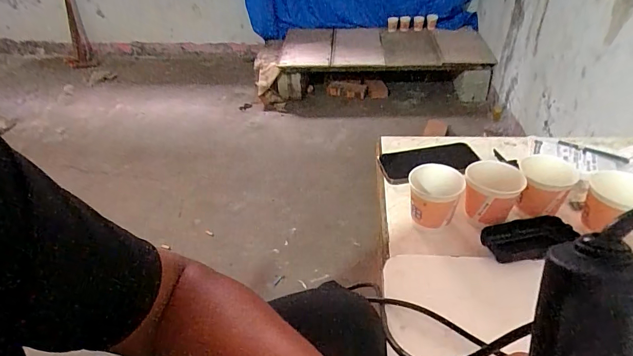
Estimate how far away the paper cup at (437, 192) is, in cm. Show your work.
Edge pixels: (435, 163), (435, 229)
Real size ≈ 8.9 cm
Size in the image = 229 - 163 = 66 px
Focal length ≈ 390 px
Depth = focal length * real size / size in the image = 390 * 8.9 / 66 = 52.6 cm
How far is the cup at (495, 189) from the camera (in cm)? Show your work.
Edge pixels: (493, 160), (493, 224)
Real size ≈ 8.6 cm
Size in the image = 224 - 160 = 64 px
Depth = focal length * real size / size in the image = 390 * 8.6 / 64 = 52.4 cm
